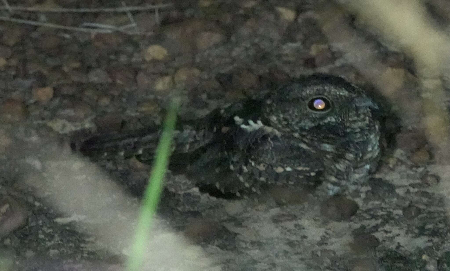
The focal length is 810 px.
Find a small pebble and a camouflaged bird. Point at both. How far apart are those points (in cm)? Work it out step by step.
Small pebble: at (288, 195), depth ≈ 54.1 cm
Camouflaged bird: at (269, 139), depth ≈ 52.0 cm
Difference across the image ≈ 4.0 cm
Depth difference = 54.1 - 52.0 = 2.1 cm
Total distance = sqrt(difference across the image^2 + depth difference^2) = sqrt(4.0^2 + 2.1^2) = 4.5 cm
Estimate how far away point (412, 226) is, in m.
0.558
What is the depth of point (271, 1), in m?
0.539
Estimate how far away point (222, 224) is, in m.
0.553
